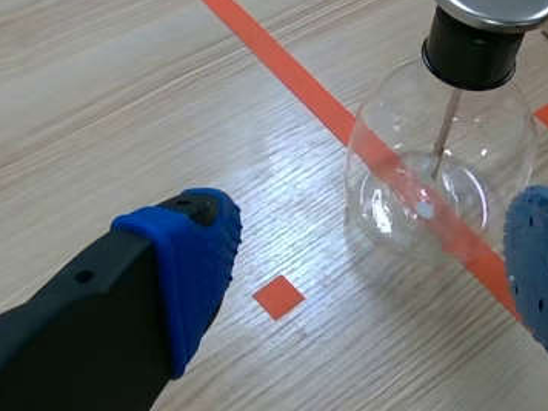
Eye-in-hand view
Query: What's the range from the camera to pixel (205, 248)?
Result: 122 mm.
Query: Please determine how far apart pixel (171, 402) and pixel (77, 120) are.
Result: 196 mm.
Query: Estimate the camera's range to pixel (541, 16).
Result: 209 mm.
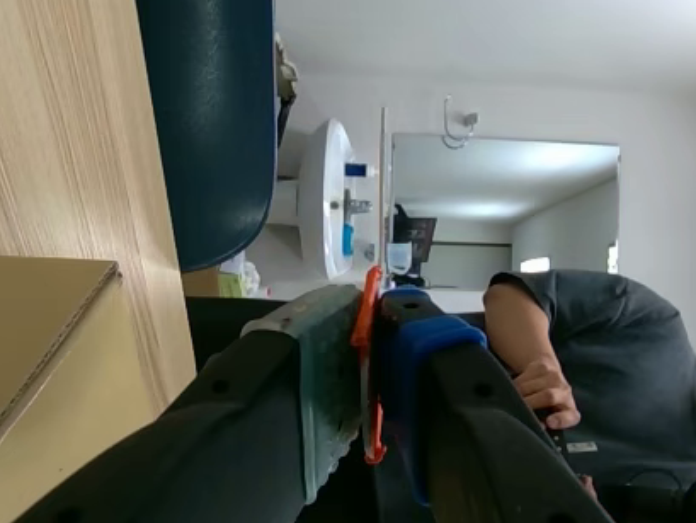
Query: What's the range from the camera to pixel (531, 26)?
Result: 2189 mm.
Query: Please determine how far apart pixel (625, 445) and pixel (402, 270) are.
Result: 1845 mm.
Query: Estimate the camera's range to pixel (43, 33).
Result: 360 mm.
